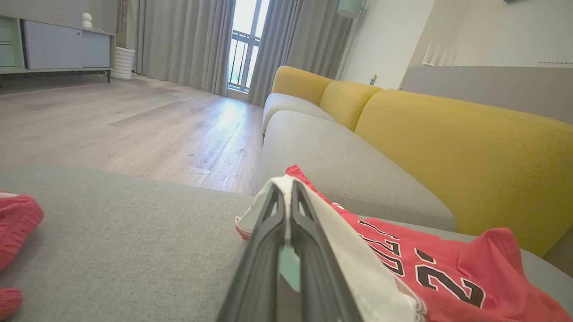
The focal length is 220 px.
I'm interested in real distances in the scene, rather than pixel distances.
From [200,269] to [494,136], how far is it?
0.847 meters

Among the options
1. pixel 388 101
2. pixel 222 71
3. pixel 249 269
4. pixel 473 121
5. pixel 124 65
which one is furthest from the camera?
pixel 222 71

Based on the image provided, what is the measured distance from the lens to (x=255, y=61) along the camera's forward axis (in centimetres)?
324.6

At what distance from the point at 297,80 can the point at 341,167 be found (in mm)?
2191

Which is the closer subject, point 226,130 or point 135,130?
point 135,130

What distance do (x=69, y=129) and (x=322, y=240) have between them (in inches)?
63.82

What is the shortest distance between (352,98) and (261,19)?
7.739 feet

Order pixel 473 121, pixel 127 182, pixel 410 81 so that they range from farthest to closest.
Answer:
1. pixel 410 81
2. pixel 473 121
3. pixel 127 182

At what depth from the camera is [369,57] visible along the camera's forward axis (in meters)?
2.329

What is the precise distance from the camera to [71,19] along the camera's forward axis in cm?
192.8

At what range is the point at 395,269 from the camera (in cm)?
24.9

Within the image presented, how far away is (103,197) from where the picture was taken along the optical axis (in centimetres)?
26.8

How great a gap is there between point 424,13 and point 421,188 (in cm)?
158.8

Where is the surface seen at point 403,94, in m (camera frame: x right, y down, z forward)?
(0.651, -0.431, 1.207)

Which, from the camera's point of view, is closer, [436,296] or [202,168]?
[436,296]

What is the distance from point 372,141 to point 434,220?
2.587ft

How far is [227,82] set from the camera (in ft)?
10.911

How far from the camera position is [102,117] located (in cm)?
140.5

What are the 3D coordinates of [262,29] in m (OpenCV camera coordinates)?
(-0.337, -2.028, 3.087)

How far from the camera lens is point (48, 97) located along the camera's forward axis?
1455mm

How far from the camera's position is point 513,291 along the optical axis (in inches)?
9.06

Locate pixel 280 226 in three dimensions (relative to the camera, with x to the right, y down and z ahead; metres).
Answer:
(-0.002, 0.020, 0.080)

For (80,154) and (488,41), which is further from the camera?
(488,41)
